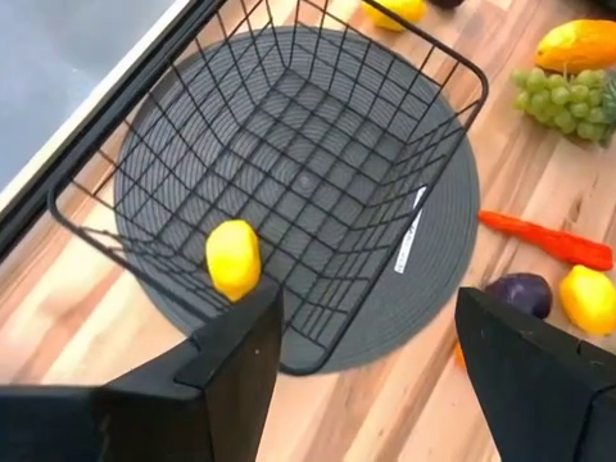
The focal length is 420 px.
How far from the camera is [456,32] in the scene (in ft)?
1.565

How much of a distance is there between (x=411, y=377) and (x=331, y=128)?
0.868 feet

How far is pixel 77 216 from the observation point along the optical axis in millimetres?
413

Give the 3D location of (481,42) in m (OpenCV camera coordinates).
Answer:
(0.206, -0.222, 0.476)

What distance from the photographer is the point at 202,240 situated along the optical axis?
0.410 meters

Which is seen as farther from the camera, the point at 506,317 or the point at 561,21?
the point at 561,21

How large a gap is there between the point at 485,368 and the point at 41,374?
1.346 ft

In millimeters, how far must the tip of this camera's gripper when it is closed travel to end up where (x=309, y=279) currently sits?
300

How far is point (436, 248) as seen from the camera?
41.8 centimetres

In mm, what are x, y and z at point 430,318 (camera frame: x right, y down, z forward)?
(122, 87, 403)

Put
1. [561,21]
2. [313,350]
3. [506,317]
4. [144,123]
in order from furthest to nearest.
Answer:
[561,21], [144,123], [313,350], [506,317]

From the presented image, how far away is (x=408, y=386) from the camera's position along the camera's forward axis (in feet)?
1.275

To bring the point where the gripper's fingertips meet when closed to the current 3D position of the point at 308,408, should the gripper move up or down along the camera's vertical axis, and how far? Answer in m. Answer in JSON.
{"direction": "down", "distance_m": 0.144}

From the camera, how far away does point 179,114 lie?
1.435 ft

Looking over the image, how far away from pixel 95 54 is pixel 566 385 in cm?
52.2

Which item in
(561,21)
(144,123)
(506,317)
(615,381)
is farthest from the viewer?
(561,21)

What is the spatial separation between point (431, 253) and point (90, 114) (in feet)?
1.196

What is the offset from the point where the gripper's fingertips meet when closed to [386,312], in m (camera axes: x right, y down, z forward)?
(0.059, 0.060, 0.294)

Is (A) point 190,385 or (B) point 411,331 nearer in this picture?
(A) point 190,385

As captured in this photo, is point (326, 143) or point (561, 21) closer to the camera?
point (326, 143)

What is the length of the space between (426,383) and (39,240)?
0.390 metres

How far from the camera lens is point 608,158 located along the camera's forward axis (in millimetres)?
453

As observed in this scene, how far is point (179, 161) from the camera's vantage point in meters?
0.425

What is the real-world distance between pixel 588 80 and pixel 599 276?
0.697ft

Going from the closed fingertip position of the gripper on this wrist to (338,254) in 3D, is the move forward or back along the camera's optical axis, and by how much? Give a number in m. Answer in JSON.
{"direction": "forward", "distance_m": 0.304}

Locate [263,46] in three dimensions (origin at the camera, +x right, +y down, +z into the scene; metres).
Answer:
(-0.047, -0.200, 0.457)

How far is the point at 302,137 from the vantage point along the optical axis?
1.436 ft
